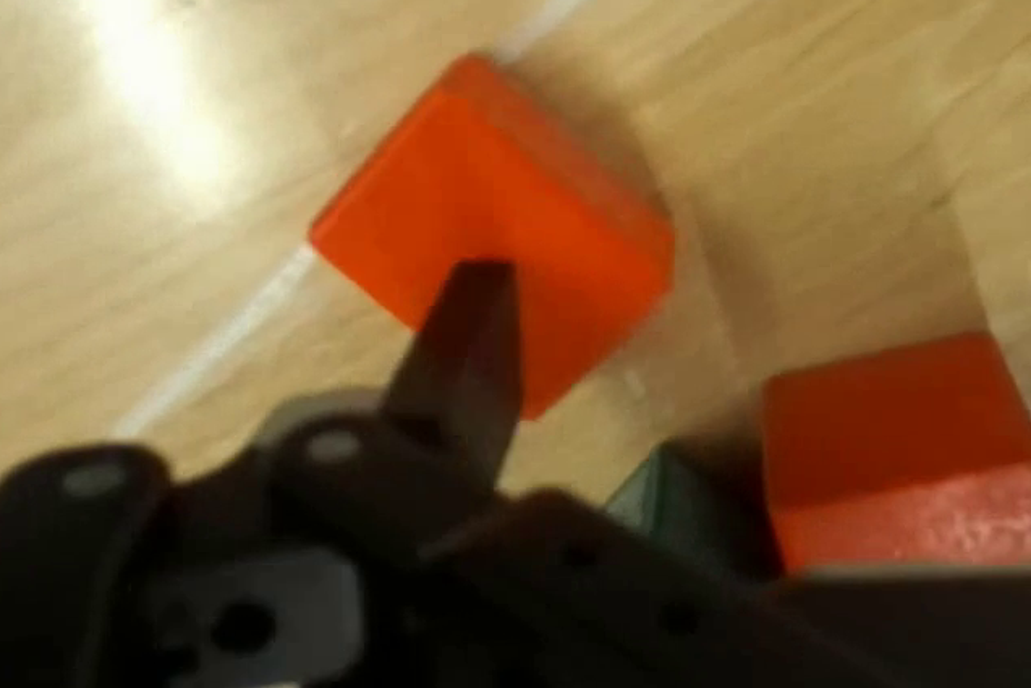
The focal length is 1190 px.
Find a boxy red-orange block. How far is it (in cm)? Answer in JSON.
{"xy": [479, 186], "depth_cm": 14.9}
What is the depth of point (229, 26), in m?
0.164
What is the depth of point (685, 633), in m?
0.080
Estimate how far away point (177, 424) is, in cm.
18.5
